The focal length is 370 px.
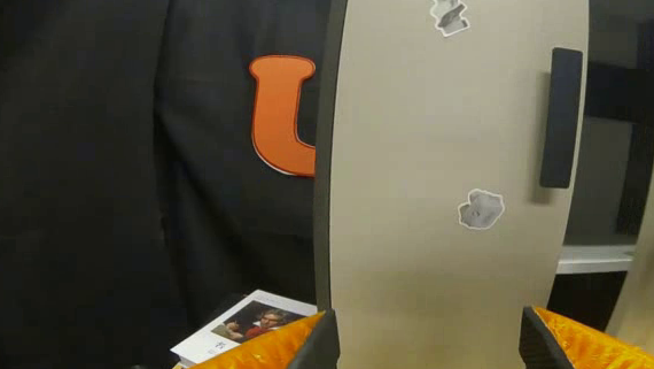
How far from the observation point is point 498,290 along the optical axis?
0.33m

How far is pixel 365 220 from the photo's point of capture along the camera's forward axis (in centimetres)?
34.0

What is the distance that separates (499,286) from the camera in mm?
326

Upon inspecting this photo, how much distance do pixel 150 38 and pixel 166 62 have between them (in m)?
0.10

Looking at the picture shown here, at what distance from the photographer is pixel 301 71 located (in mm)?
688

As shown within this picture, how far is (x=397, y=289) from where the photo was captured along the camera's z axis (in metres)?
0.35

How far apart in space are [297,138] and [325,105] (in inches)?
15.79

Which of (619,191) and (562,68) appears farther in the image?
(619,191)

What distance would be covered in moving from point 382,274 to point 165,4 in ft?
2.33

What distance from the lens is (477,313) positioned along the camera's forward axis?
340mm

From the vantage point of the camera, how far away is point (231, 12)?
0.70 meters

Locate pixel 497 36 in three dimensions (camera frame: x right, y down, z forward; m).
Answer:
(0.140, -0.147, 0.267)

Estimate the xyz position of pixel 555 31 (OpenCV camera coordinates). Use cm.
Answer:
(19.4, -15.6, 25.1)

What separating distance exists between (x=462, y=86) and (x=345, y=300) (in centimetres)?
26.7

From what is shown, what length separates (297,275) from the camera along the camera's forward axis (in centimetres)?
79.1

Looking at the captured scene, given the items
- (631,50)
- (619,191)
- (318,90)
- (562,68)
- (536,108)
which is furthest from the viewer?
(318,90)

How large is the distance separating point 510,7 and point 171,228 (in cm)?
81.1

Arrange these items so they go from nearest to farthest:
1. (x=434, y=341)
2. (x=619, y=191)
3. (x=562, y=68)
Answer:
(x=562, y=68) → (x=434, y=341) → (x=619, y=191)

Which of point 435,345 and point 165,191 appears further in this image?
point 165,191

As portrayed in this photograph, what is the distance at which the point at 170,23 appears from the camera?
27.48 inches

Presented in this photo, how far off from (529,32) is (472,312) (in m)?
0.32

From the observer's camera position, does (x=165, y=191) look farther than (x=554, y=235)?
Yes

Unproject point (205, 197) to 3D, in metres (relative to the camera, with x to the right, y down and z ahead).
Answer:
(-0.272, 0.034, 0.785)
